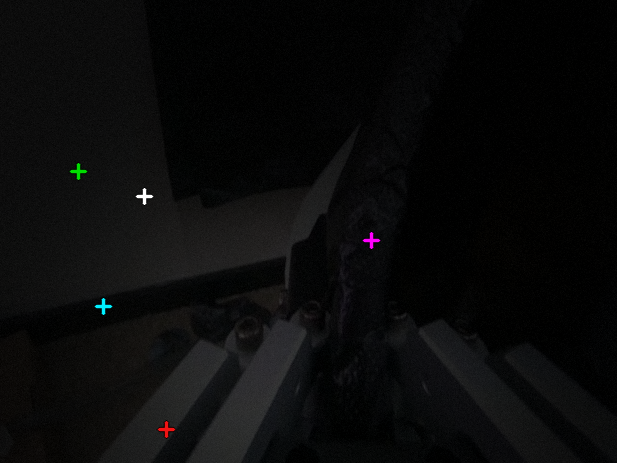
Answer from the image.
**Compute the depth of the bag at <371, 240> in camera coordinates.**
8.1cm

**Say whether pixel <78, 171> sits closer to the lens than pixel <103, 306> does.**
yes

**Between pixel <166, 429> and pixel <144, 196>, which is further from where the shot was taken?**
pixel <144, 196>

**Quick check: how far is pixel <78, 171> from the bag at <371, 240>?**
39.8cm

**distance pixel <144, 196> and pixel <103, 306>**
16.4cm

